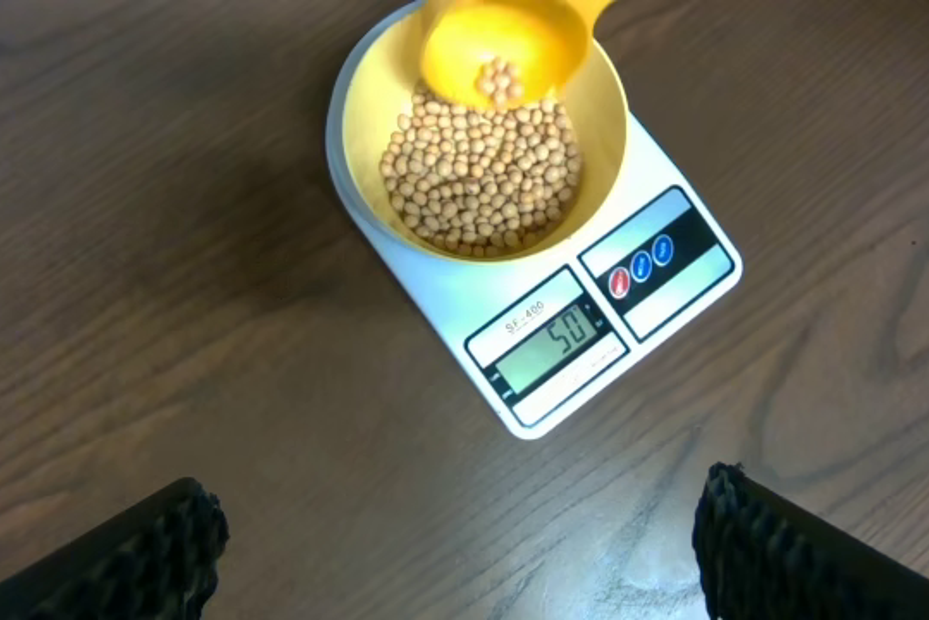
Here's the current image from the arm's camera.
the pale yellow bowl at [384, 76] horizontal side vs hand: left
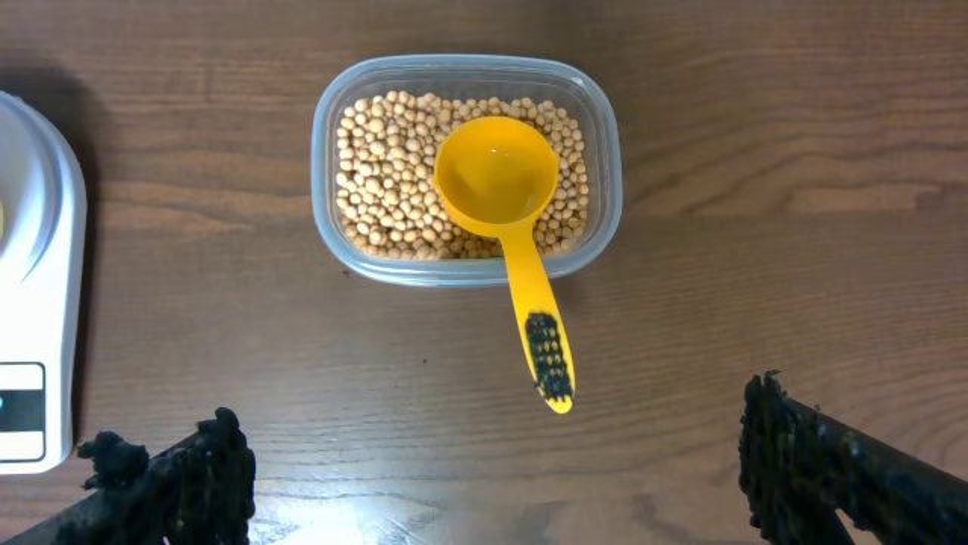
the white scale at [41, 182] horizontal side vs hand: left
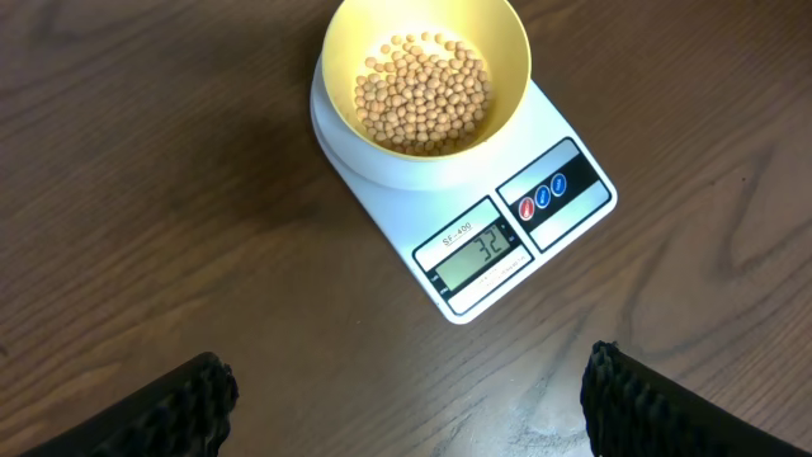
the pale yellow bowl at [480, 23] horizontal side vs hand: right
